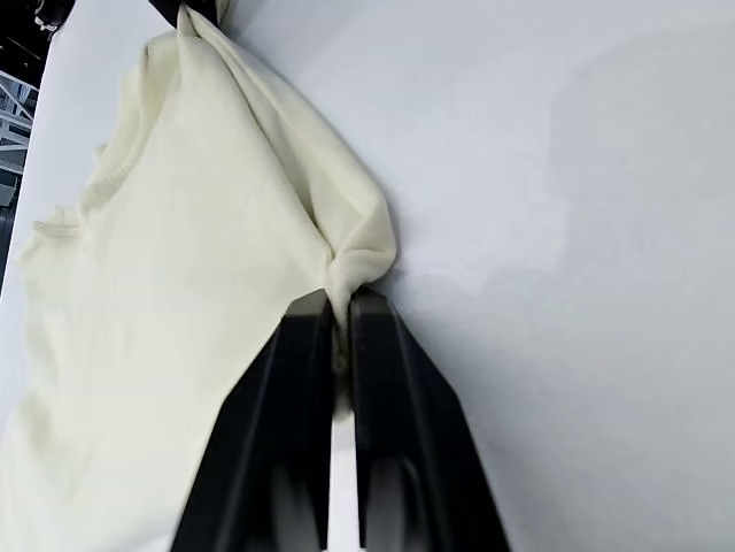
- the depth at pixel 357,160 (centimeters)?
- 10.6cm.
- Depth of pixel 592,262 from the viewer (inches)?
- 2.8in.
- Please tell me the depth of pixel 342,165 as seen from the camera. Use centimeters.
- 10.4cm.
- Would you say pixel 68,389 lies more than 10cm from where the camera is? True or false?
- True.
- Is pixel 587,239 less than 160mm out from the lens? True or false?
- True.
